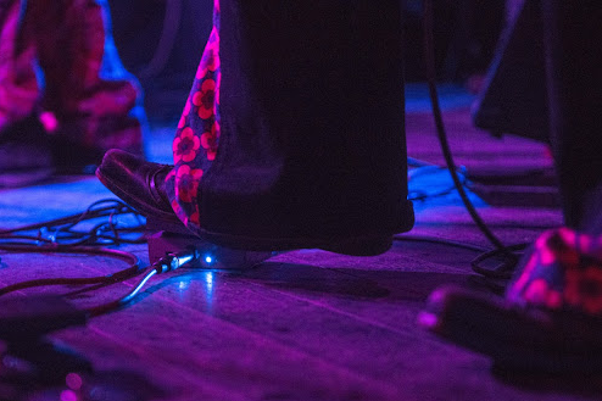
1. What's the depth of the spot at pixel column 389, row 110 in this frame? [cm] Leave out the unit.
119.8
2. The spot at pixel column 529, row 299 and the black leather shoe near column 140, row 188: which is further from the camera?
black leather shoe near column 140, row 188
3. Find the depth of the spot at pixel column 246, row 373. [cm] Leave out the unit.
100.8
